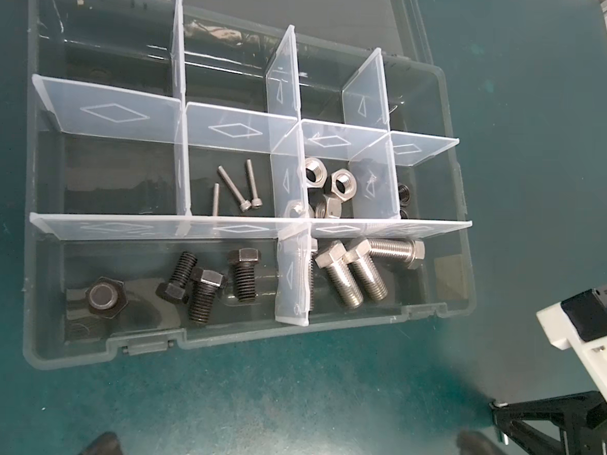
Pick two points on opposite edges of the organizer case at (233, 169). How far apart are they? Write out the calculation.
Physical span ≈ 29.8 cm
Edges: (26, 169), (459, 169)
Span in the image = 459 − 26 = 433 px
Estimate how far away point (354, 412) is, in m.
0.27
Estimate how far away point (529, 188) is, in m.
0.40
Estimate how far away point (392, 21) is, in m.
0.35
